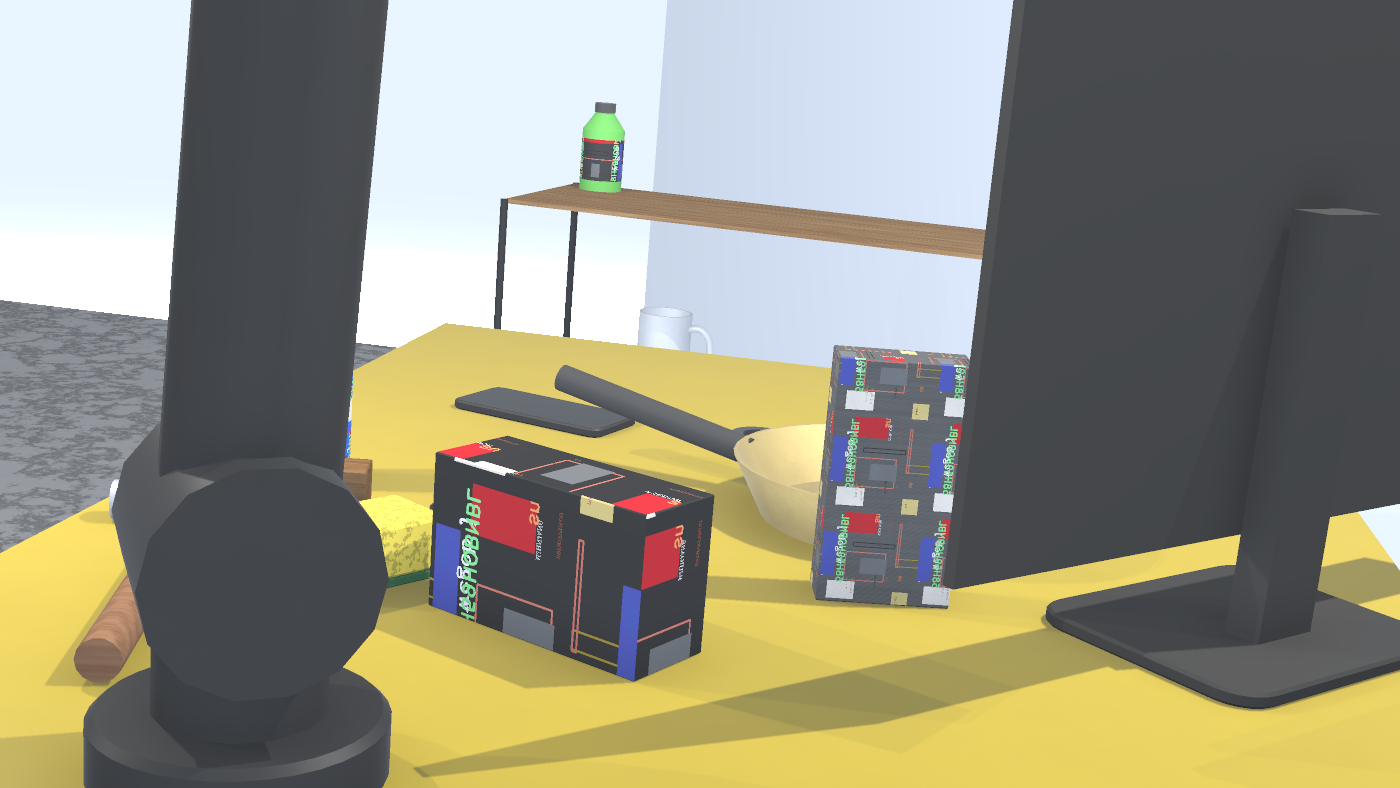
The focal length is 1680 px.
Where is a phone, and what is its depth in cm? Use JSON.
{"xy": [544, 412], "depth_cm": 149.0}
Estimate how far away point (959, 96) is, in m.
4.694
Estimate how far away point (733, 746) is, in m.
0.869
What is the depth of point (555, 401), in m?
1.534
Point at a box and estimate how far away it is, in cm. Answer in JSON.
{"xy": [888, 476], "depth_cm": 107.8}
